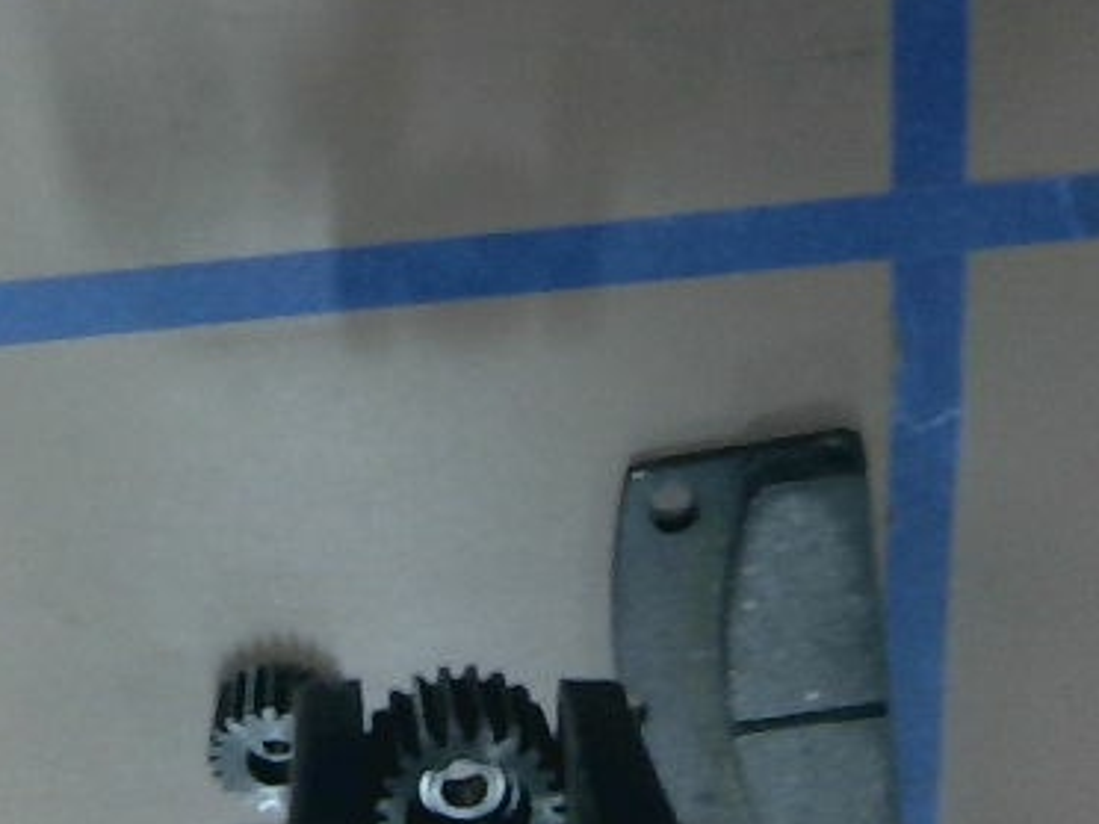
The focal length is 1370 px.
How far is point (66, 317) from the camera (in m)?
0.198
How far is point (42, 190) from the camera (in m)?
0.190
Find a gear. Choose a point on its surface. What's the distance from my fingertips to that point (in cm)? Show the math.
Where the fingertips would meet: at (459, 765), depth: about 16.0 cm
Gear: at (459, 742), depth: about 14.2 cm
Forward = object depth - fingertip depth = 14.2 - 16.0 = -1.8 cm
Right of the fingertips: about -0.1 cm
Down from the fingertips: about -0.9 cm
Total distance = sqrt(forward^2 + right^2 + down^2) = sqrt((-1.8)^2 + (-0.1)^2 + (-0.9)^2) = 2.0 cm
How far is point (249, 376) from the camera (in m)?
0.201
